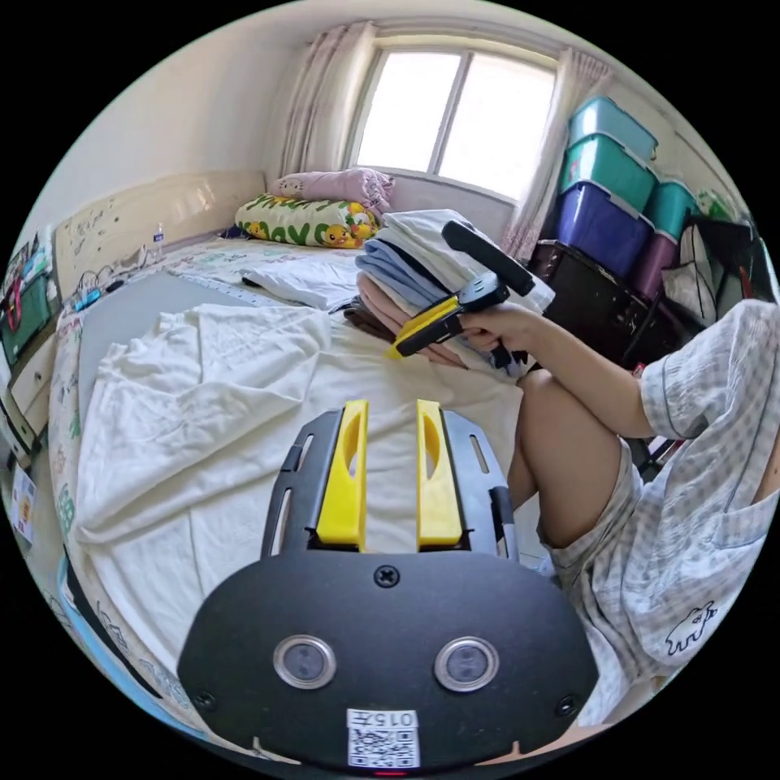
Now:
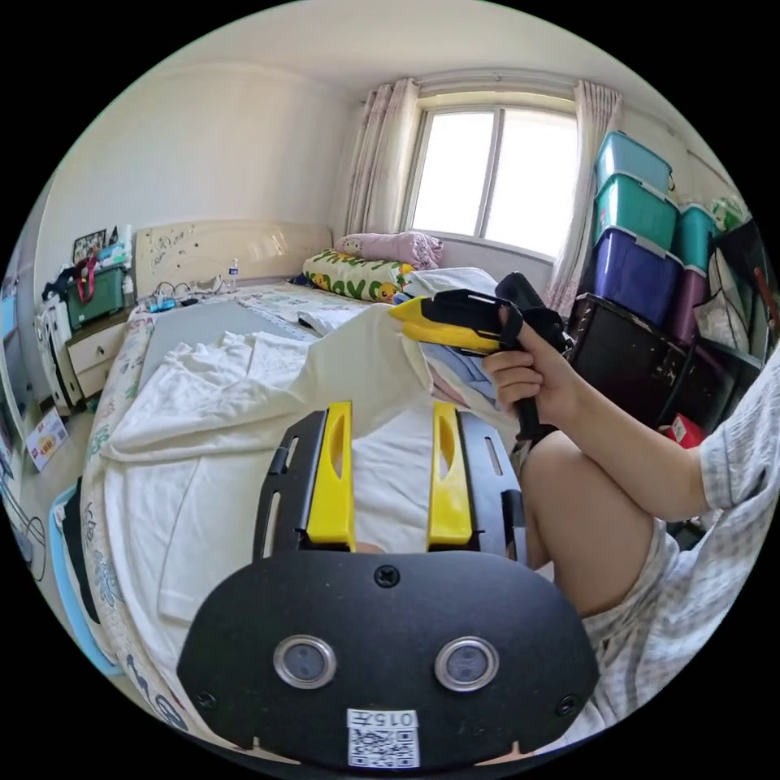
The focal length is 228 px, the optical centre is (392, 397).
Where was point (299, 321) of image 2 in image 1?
[243, 281]
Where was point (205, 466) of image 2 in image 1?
[202, 521]
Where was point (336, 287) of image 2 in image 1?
[276, 234]
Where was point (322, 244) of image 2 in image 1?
[254, 190]
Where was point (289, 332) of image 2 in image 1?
[236, 298]
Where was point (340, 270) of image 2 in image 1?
[279, 215]
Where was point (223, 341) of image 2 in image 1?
[160, 327]
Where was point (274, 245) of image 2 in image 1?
[199, 200]
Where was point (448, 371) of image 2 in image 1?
hidden
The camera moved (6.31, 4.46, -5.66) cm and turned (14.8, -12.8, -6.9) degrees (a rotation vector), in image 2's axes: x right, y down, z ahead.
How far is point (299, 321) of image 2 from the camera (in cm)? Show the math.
Same point in image 1: (243, 281)
Lens distortion: too large to triangulate
Depth ≈ 70.0 cm
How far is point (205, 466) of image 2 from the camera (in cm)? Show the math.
Same point in image 1: (202, 521)
Lens distortion: too large to triangulate
Depth ≈ 19.5 cm
